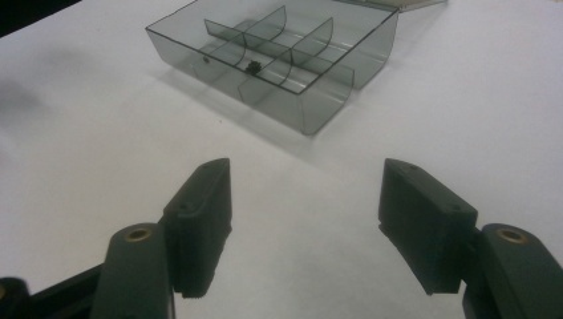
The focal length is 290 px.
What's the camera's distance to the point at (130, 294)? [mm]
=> around 49 mm
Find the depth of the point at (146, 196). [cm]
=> around 20.0 cm
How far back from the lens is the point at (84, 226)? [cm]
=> around 19.1 cm
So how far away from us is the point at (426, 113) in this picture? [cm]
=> around 21.1 cm
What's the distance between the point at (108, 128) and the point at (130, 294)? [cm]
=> around 24.3 cm
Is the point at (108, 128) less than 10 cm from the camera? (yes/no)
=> no
